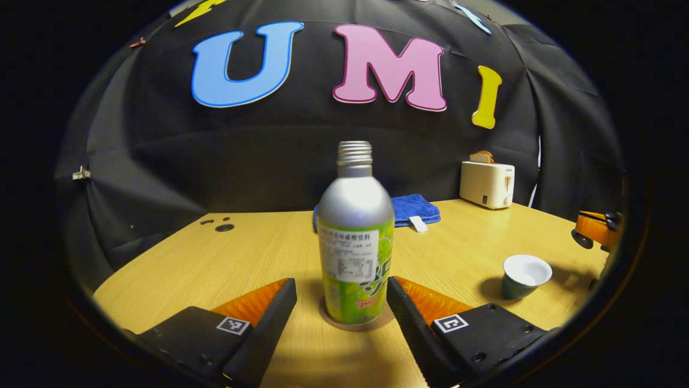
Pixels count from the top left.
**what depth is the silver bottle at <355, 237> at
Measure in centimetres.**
12.5 centimetres.

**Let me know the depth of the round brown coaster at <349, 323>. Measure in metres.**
0.153 metres.

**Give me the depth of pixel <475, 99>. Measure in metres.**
0.485 metres.

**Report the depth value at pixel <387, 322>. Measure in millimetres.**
159 millimetres.

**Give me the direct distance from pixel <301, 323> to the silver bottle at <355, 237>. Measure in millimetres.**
143 millimetres.

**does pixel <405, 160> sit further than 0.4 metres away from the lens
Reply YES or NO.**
YES.

